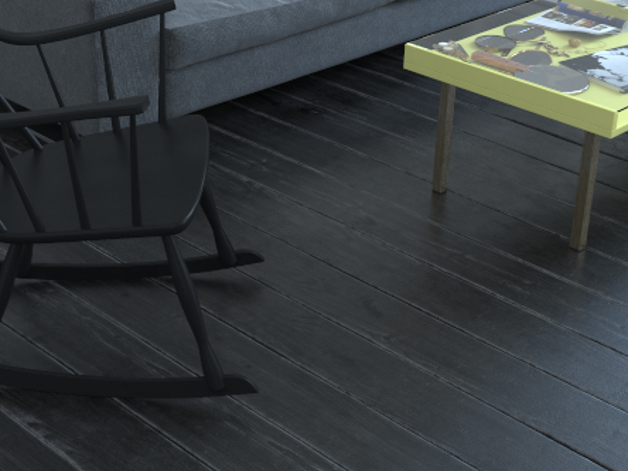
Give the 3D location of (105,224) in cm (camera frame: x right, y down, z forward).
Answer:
(-38, -2, 225)

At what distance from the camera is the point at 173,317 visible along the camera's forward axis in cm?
268

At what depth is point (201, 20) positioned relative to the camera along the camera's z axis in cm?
337

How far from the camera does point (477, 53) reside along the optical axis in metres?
11.5

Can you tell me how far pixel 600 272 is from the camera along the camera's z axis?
2.92m

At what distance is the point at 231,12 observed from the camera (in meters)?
3.45

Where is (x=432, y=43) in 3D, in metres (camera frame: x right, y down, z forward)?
(1.18, -1.93, 12.47)

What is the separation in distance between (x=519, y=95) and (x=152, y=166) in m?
0.93

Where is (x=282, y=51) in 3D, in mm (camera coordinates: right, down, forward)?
(-95, -544, 3660)

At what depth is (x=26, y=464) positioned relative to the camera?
223 centimetres

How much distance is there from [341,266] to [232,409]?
0.61 m

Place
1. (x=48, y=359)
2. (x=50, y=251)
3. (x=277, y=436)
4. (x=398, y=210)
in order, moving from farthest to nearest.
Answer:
(x=398, y=210) → (x=50, y=251) → (x=48, y=359) → (x=277, y=436)

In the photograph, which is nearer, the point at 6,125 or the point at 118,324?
the point at 6,125

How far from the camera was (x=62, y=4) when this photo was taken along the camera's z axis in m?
3.18

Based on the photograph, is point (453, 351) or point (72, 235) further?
point (453, 351)

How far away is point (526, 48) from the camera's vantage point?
37.1ft

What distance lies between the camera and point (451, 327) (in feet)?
8.81

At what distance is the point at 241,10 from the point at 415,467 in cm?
165

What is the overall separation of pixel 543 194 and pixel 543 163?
206mm

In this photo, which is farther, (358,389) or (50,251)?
(50,251)

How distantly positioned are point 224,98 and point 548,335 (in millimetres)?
1314

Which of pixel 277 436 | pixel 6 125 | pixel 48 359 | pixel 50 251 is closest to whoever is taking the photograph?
pixel 6 125

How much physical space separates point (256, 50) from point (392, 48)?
2.68 feet
